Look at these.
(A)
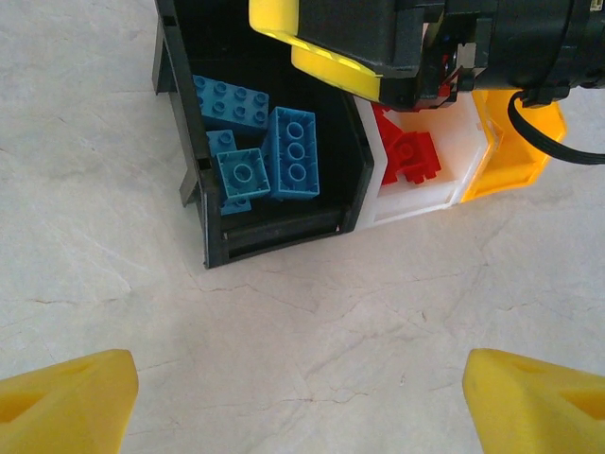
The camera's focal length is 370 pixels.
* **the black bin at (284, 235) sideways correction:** left by 1.0 cm
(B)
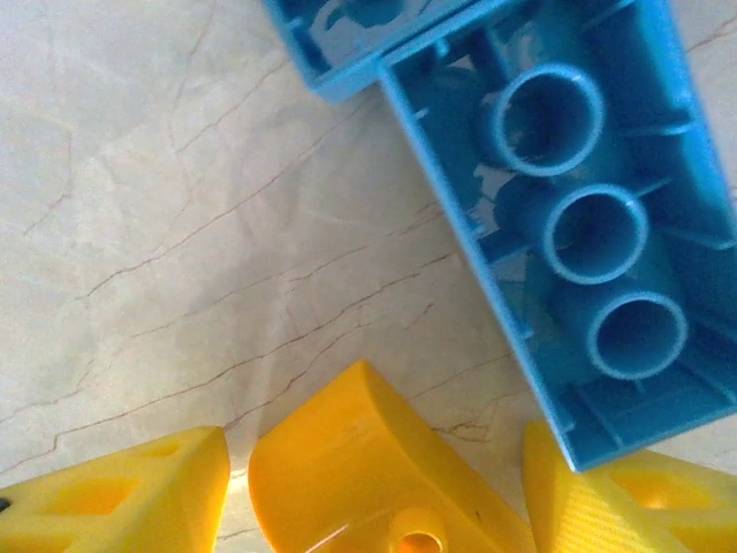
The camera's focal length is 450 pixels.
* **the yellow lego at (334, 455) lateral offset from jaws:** left by 0.6 cm
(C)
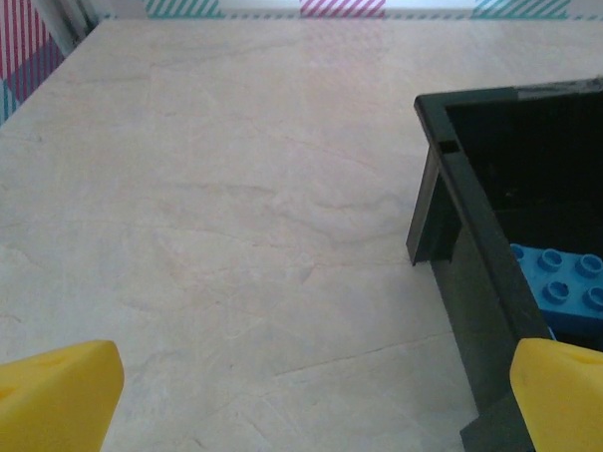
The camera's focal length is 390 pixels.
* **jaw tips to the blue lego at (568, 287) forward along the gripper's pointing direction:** 6.7 cm
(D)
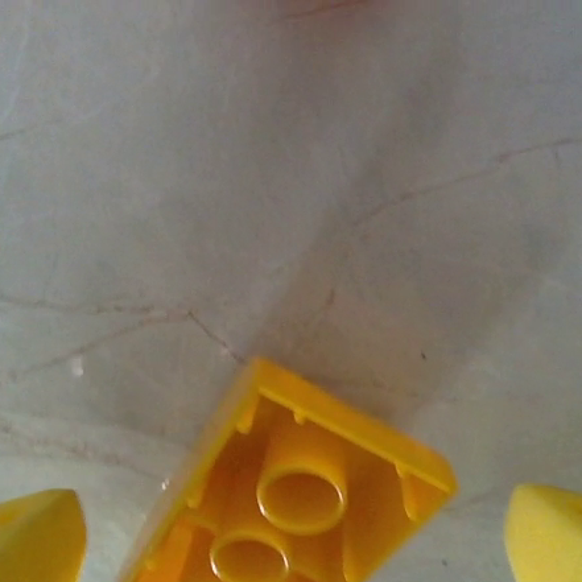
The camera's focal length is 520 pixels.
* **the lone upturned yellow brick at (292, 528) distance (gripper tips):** 1.6 cm
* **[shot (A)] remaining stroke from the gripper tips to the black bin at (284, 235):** 17.0 cm
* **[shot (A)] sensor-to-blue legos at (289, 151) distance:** 27.5 cm
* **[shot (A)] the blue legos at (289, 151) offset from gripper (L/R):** left by 0.6 cm
